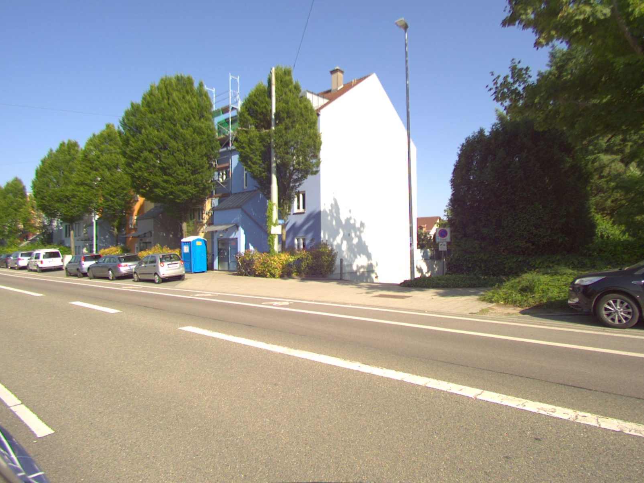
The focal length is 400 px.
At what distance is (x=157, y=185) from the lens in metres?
25.9

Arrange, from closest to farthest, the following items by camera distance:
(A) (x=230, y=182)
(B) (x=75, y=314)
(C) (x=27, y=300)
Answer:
(B) (x=75, y=314)
(C) (x=27, y=300)
(A) (x=230, y=182)

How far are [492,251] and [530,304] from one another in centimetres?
548

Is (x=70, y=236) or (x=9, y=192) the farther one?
(x=9, y=192)

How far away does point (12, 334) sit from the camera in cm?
724

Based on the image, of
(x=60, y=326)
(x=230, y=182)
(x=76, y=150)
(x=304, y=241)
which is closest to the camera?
(x=60, y=326)

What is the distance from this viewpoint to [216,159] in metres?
28.1

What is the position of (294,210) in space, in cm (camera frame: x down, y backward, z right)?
(-186, -2494, -168)

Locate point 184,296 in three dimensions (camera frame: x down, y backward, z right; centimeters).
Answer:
(194, -1463, -501)

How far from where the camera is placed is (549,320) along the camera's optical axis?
8748 mm

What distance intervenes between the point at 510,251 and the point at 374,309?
7451 millimetres

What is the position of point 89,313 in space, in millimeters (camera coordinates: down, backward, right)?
(1649, -9452, -5469)

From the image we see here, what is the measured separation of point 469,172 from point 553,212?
3.34 meters

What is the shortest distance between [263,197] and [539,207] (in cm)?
1638

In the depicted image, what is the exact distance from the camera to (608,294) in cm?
812

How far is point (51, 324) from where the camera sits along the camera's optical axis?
825 cm

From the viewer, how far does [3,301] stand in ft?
40.4

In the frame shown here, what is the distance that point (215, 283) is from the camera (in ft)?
65.3

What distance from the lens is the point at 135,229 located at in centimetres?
3975

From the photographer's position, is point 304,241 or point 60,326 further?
point 304,241

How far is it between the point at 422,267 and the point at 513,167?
19239 mm

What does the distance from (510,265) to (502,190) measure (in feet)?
9.11
